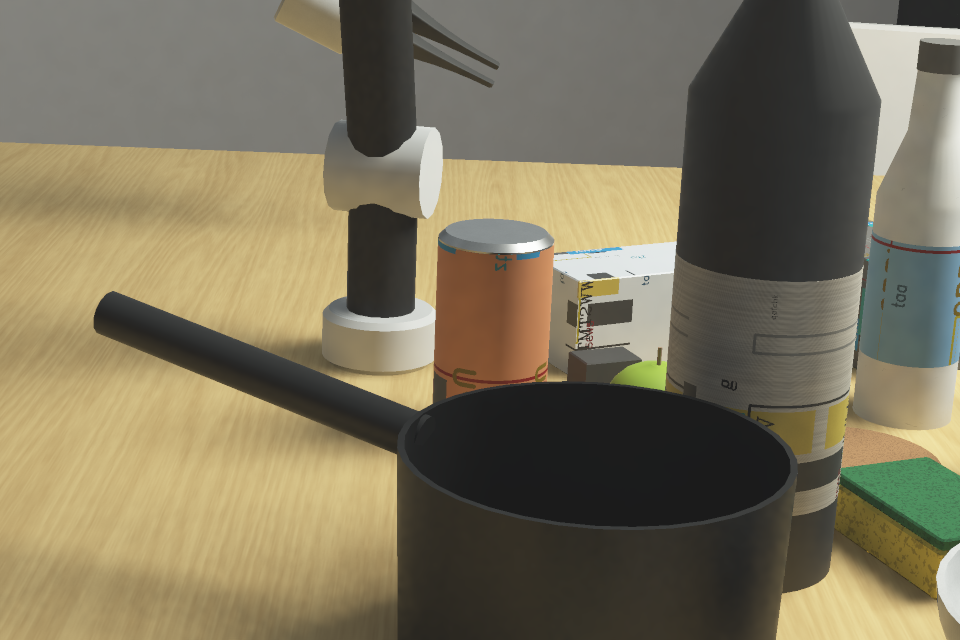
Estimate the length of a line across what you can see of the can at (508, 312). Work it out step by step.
True span ~ 6.4 cm
Edge pixels: (436, 310), (550, 314)
Span in pixels = sqrt((550 - 436)**2 + (314 - 310)**2) = 114 px
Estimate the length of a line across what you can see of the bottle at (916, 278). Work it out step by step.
True span ~ 23.4 cm
Edge pixels: (900, 428), (943, 38)
Span in pixels = sqrt((943 - 900)**2 + (428 - 38)**2) = 392 px
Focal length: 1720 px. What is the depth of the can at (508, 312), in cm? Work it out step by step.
Distance = focal length * true span / span in pixels = 1720 * 6.4 / 114 = 96.6 cm
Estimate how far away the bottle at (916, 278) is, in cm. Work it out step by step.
Distance = focal length * true span / span in pixels = 1720 * 23.4 / 392 = 102.7 cm
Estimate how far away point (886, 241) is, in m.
1.020
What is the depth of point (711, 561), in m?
0.666
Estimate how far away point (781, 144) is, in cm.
75.3
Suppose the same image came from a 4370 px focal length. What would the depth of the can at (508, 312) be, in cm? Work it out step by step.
Distance = focal length * true span / span in pixels = 4370 * 6.4 / 114 = 245.3 cm
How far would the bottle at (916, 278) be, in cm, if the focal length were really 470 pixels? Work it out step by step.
Distance = focal length * true span / span in pixels = 470 * 23.4 / 392 = 28.1 cm
